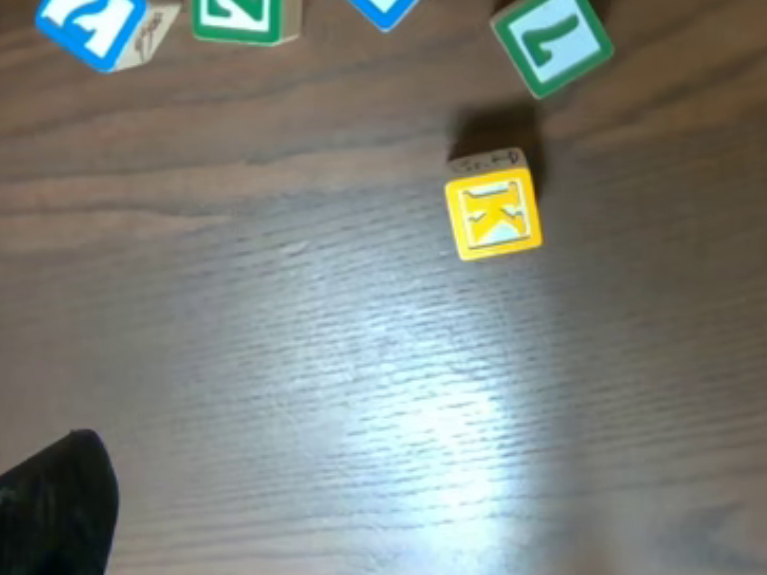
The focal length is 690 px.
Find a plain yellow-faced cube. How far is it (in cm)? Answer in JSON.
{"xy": [491, 189], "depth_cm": 24.0}
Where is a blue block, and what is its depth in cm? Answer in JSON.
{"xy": [91, 9], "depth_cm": 22.5}
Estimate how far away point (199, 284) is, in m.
0.29
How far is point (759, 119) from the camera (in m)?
0.26
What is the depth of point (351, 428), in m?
0.31
